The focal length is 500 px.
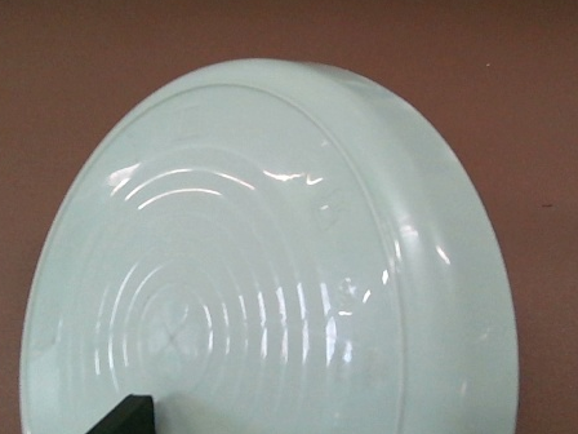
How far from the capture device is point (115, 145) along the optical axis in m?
0.168

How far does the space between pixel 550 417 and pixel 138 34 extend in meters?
0.302

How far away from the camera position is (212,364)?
0.447 ft

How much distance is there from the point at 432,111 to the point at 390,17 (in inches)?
3.10

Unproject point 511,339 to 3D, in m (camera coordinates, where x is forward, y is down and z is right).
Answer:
(0.107, 0.027, 0.049)

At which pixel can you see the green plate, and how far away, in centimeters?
[280, 287], 12.5 centimeters

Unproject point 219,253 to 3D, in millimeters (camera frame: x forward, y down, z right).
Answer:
(138, 10, -18)

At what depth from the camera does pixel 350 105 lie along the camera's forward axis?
124mm

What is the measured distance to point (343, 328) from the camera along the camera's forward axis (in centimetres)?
11.3

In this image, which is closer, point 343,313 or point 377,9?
point 343,313

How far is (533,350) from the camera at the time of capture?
22.2 centimetres

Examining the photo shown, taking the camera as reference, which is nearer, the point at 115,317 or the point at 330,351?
the point at 330,351

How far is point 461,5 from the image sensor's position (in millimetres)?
324

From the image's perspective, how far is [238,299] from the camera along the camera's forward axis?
0.437 ft

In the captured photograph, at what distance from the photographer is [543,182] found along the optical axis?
26.3 centimetres

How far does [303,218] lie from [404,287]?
0.032m

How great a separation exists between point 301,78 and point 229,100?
22 mm

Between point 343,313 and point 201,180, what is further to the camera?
point 201,180
